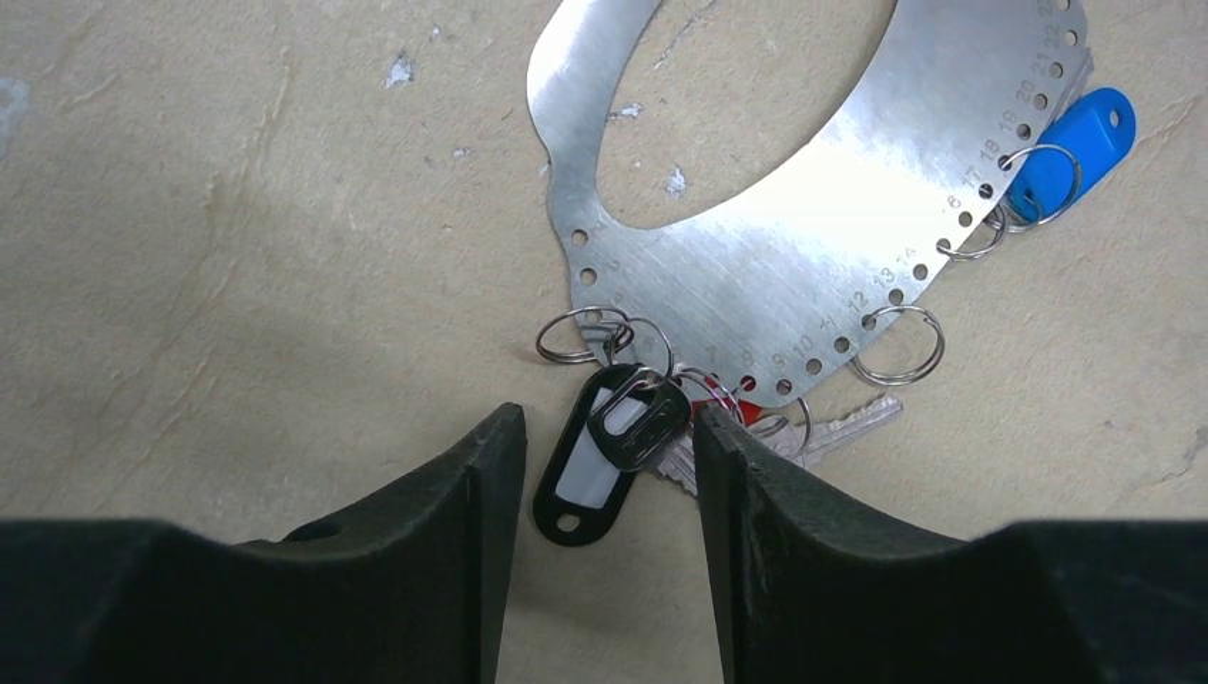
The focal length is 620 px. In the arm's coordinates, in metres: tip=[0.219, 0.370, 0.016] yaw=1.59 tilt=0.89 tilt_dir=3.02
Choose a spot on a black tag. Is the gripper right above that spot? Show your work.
Black tag: pixel (591, 470)
Spot straight below the gripper: (609, 415)
Gap right in the image ≈ -0.003 m
Gap up in the image ≈ -0.014 m
Image right, in the arm's axes = (cos(yaw), sin(yaw)) = (cos(1.59), sin(1.59)) = (-0.019, 1.000)
Image up, in the arm's axes = (-sin(yaw), cos(yaw)) = (-1.000, -0.019)
Move = gap right · image right + gap up · image up = -0.003 · (-0.019, 1.000) + (-0.014) · (-1.000, -0.019) = (0.014, -0.003) m
New position = tip + move = (0.219, 0.370) + (0.014, -0.003) = (0.233, 0.367) m
Length of the move = √(0.014² + (-0.003)²) = 0.014 m
Lined up (within 0.02 m)? 0.014 < 0.02, so yes
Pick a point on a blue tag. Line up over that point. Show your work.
Blue tag: pixel (1077, 136)
Spot straight below the gripper: (609, 415)
Gap right in the image ≈ 0.133 m
Gap up in the image ≈ 0.074 m
Image right, in the arm's axes = (cos(yaw), sin(yaw)) = (cos(1.59), sin(1.59)) = (-0.019, 1.000)
Image up, in the arm's axes = (-sin(yaw), cos(yaw)) = (-1.000, -0.019)
Move = gap right · image right + gap up · image up = 0.133 · (-0.019, 1.000) + 0.074 · (-1.000, -0.019) = (-0.077, 0.132) m
New position = tip + move = (0.219, 0.370) + (-0.077, 0.132) = (0.142, 0.502) m
Length of the move = √((-0.077)² + 0.132²) = 0.153 m
Lined up before the move (within 0.02 m)? 0.153 ≥ 0.02, so no
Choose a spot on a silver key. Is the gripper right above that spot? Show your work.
Silver key: pixel (855, 419)
Spot straight below the gripper: (609, 415)
Gap right in the image ≈ 0.070 m
Gap up in the image ≈ -0.004 m
Image right, in the arm's axes = (cos(yaw), sin(yaw)) = (cos(1.59), sin(1.59)) = (-0.019, 1.000)
Image up, in the arm's axes = (-sin(yaw), cos(yaw)) = (-1.000, -0.019)
Move = gap right · image right + gap up · image up = 0.070 · (-0.019, 1.000) + (-0.004) · (-1.000, -0.019) = (0.003, 0.070) m
New position = tip + move = (0.219, 0.370) + (0.003, 0.070) = (0.222, 0.440) m
Length of the move = √(0.003² + 0.070²) = 0.070 m
Lined up (within 0.02 m)? 0.070 ≥ 0.02, so no
